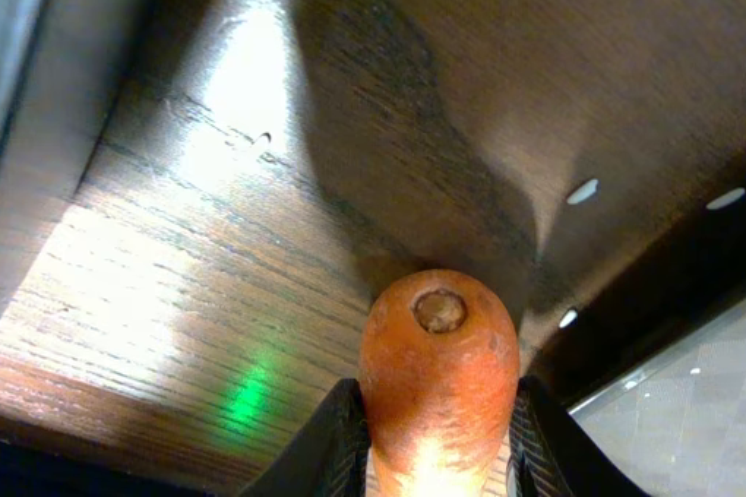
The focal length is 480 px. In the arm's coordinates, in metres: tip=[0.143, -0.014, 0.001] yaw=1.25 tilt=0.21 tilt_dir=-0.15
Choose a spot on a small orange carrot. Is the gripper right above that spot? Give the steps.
Small orange carrot: pixel (438, 358)
Going straight down, the gripper lands at: (436, 402)
Gap right in the picture ≈ 0.001 m
Gap up in the picture ≈ 0.023 m
Picture right, in the arm's axes = (cos(yaw), sin(yaw)) = (cos(1.25), sin(1.25)) = (0.315, 0.949)
Picture up, in the arm's axes = (-sin(yaw), cos(yaw)) = (-0.949, 0.315)
Move = gap right × picture right + gap up × picture up = 0.001 × (0.315, 0.949) + 0.023 × (-0.949, 0.315) = (-0.022, 0.008) m
Goal = tip + move = (0.143, -0.014) + (-0.022, 0.008) = (0.121, -0.006) m
Length of the move = √((-0.022)² + 0.008²) = 0.023 m
Lined up (within 0.02 m)? 0.023 ≥ 0.02, so no
